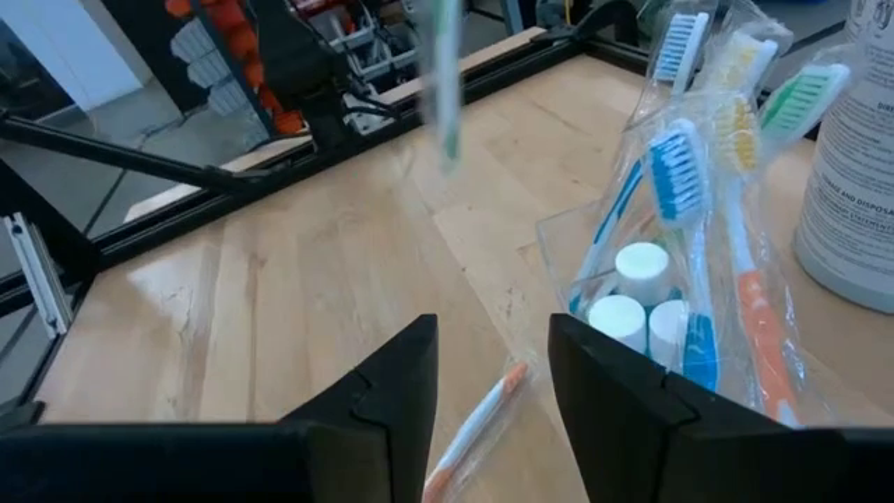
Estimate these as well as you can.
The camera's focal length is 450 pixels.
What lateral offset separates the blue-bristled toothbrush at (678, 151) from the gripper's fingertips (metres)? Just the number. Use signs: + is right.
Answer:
0.061
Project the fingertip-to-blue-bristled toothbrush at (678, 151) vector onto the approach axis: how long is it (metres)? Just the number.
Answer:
0.048
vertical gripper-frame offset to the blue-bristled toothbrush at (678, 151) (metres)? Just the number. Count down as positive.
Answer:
-0.036
